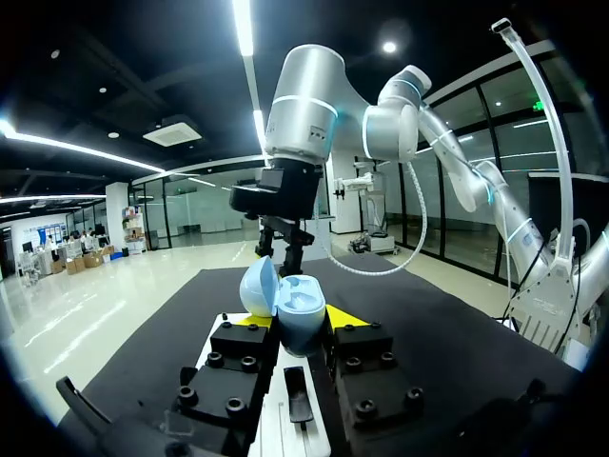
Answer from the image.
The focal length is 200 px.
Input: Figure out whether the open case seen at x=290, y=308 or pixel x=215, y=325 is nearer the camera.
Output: The nearer one is the open case seen at x=290, y=308.
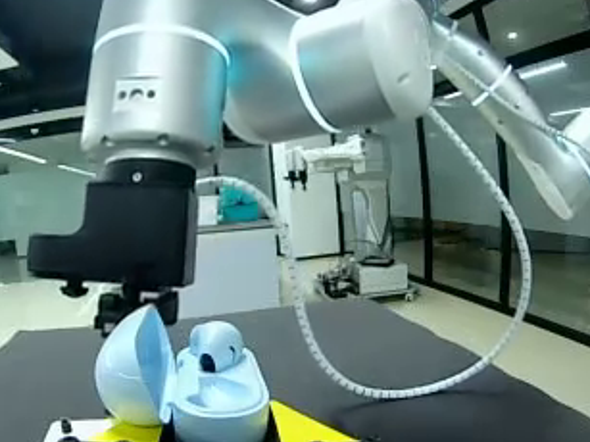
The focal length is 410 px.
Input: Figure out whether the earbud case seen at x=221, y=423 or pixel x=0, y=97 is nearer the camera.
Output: The nearer one is the earbud case seen at x=221, y=423.
